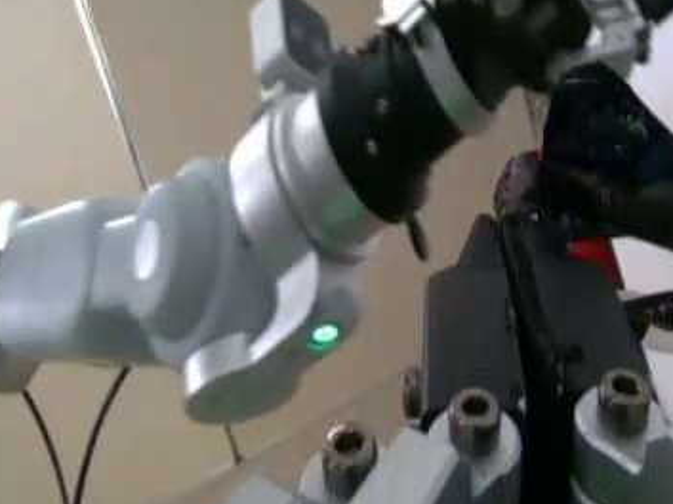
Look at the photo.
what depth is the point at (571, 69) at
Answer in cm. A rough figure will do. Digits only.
25

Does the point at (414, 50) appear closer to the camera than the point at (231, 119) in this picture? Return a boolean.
True

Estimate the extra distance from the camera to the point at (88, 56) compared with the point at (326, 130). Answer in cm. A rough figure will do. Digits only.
200

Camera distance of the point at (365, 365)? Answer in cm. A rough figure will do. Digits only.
232

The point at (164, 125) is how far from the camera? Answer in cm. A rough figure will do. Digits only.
227

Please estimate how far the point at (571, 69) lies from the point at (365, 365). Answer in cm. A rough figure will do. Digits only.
210

